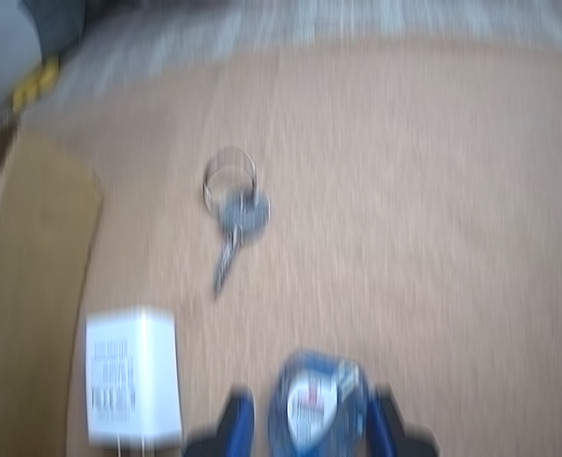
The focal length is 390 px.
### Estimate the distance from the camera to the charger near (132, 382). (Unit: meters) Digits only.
0.121

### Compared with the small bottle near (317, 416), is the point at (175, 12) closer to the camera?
No

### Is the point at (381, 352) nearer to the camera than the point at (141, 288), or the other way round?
point at (381, 352)

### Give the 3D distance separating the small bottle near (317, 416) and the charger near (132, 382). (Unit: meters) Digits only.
0.066

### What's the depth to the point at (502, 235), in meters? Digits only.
0.125

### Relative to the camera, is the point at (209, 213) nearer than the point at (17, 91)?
Yes

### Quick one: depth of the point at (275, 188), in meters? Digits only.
0.159

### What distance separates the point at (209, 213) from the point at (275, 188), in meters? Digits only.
0.030

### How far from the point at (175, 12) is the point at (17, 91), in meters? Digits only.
0.167

